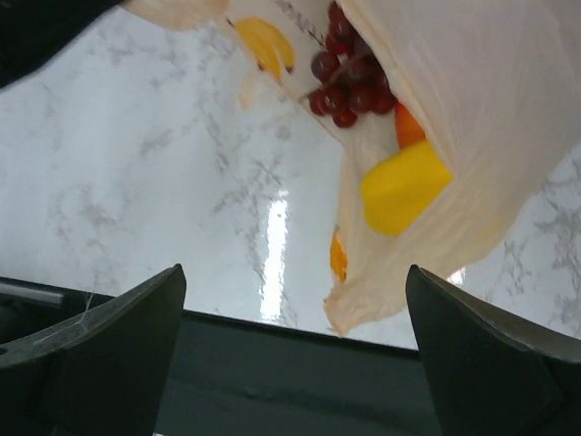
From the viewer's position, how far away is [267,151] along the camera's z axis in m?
0.350

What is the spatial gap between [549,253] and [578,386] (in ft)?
0.943

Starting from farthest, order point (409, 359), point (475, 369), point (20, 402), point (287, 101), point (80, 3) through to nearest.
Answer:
point (287, 101)
point (409, 359)
point (80, 3)
point (475, 369)
point (20, 402)

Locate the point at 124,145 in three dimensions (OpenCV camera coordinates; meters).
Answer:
(-0.158, -0.069, 0.384)

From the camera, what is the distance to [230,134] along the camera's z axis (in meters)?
0.358

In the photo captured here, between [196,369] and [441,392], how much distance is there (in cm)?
29.7

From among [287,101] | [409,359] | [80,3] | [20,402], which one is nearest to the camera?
[20,402]

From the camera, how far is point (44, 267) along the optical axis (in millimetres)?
410

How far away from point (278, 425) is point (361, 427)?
7.3 cm

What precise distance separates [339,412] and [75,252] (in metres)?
0.295

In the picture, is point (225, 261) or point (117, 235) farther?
point (117, 235)

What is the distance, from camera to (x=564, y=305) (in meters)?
0.297

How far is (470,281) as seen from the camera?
313mm

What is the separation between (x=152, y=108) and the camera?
37.6 cm

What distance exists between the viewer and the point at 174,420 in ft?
1.223

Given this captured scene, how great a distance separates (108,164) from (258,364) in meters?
0.236

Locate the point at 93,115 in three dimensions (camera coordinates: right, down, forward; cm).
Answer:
(-19.2, -9.9, 39.1)

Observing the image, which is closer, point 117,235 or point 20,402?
point 20,402

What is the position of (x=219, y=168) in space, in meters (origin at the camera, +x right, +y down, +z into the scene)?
(-0.064, -0.044, 0.361)

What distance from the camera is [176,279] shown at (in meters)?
0.141

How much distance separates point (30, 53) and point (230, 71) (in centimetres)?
21.0

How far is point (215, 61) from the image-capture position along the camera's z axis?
360mm
